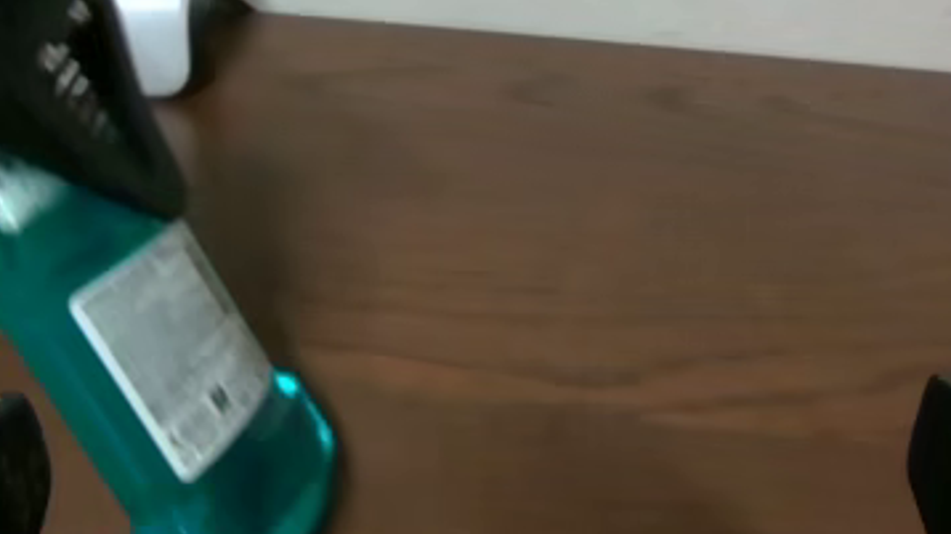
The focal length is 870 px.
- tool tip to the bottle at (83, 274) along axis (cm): 9.9
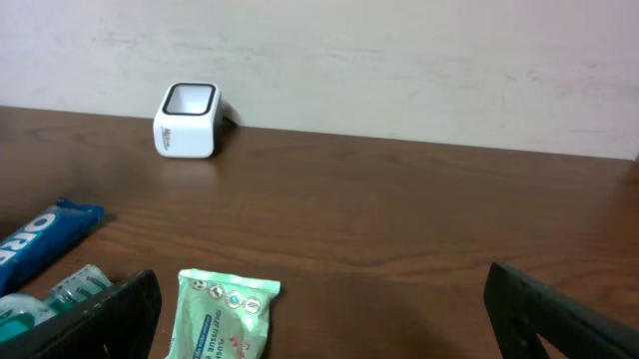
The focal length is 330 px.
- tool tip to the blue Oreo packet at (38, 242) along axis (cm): 16.6
